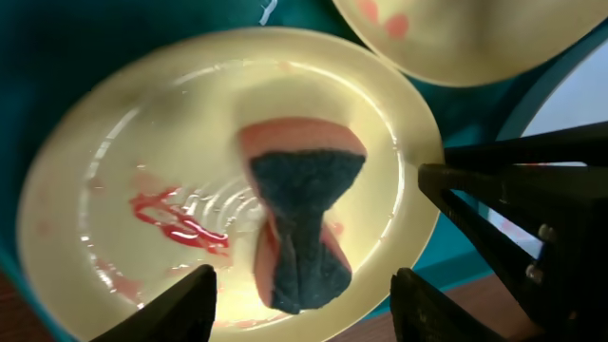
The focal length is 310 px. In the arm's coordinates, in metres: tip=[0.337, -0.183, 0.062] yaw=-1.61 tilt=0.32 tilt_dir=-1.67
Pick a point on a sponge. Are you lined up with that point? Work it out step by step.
Sponge: at (299, 203)
Spot straight below the gripper: (274, 214)
Offset right in the picture ≈ 0.010 m
Offset up in the picture ≈ 0.005 m
Picture right, in the arm's axes = (cos(yaw), sin(yaw)) = (cos(-1.61), sin(-1.61)) = (-0.039, -0.999)
Picture up, in the arm's axes = (-sin(yaw), cos(yaw)) = (0.999, -0.039)
Move = offset right × picture right + offset up × picture up = 0.010 × (-0.039, -0.999) + 0.005 × (0.999, -0.039) = (0.005, -0.010) m
New position = tip + move = (0.337, -0.183) + (0.005, -0.010) = (0.342, -0.193) m
Distance to move = √(0.005² + (-0.010)²) = 0.011 m
Lined up (within 0.02 m)? 0.011 < 0.02, so yes
